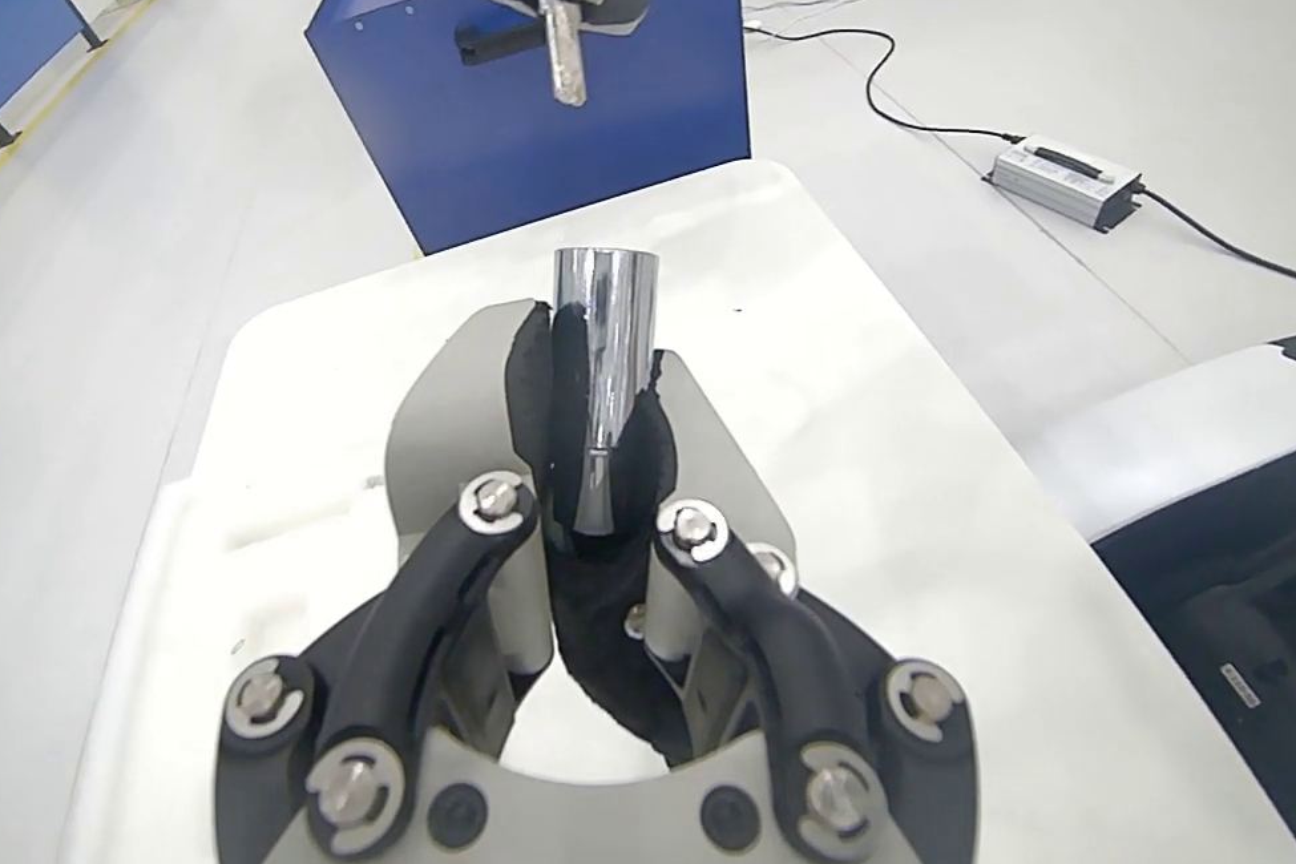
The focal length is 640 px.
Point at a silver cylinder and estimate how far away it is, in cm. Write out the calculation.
Location: (606, 291)
Edges: (595, 535), (607, 250)
Apparent size = √((607 − 595)² + (535 − 250)²) = 285 px
True size ≈ 5.2 cm
Depth = focal length × true size / apparent size = 640 × 5.2 / 285 = 11.7 cm
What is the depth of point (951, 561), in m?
0.35
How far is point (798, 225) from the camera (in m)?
0.57
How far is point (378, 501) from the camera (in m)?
0.44
